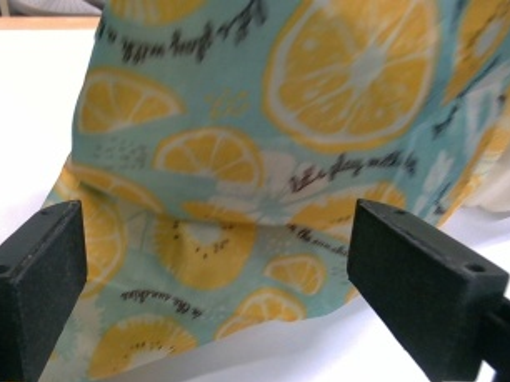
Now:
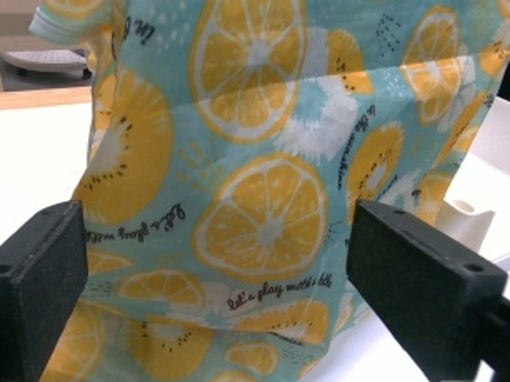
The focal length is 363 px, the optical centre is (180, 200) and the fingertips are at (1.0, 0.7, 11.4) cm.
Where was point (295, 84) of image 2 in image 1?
out of view
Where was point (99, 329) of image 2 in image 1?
[121, 232]
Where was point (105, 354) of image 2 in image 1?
[128, 258]
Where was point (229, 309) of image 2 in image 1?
[290, 191]
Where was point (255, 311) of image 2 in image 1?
[323, 195]
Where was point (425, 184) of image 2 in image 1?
out of view
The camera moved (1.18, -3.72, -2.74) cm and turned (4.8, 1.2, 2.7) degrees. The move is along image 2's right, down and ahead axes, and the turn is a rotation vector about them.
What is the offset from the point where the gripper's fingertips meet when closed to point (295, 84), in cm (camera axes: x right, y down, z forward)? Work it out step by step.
Match in image 1: out of view, so can't triangulate
Estimated depth ≈ 12.2 cm
Right of the camera = (x - centre x) * depth / focal length = (295 - 180) * 12.2 / 363 = 3.9 cm
Down from the camera = (y - centre y) * depth / focal length = (84 - 200) * 12.2 / 363 = -3.9 cm
Offset = (right, down, depth) - fingertips = (3.9, -3.9, 12.2) - (1.0, 0.7, 11.4) = (2.9, -4.6, 0.8) cm
Would the fingertips close on that exact spot? no
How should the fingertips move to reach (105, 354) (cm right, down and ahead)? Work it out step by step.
Match in image 1: (128, 258)
Lens distortion: small
With the camera's turn undone = (128, 258) rotated by (-4.8, -1.2, -2.7) degrees = (123, 293)
Parallax in y = 293 - 354 = -61 px
Pixels from centre = 293 - 200 = 93 px
Depth = (focal length * move down - pixels from centre * move ahead) / parallax = (363 * (-3.72) - 93 * (-2.74)) / (-61) = (-1350.36 - (-254.82)) / (-61) = -1095.54 / (-61) = 18.0 cm
Right of the camera = (x - centre x) * depth / focal length = (105 - 180) * 18.0 / 363 = -3.7 cm
Down from the camera = (y - centre y) * depth / focal length = (354 - 200) * 18.0 / 363 = 7.6 cm
Offset = (right, down, depth) - fingertips = (-3.7, 7.6, 18.0) - (1.0, 0.7, 11.4) = (-4.7, 6.9, 6.6) cm
Would the fingertips close on that exact spot? no
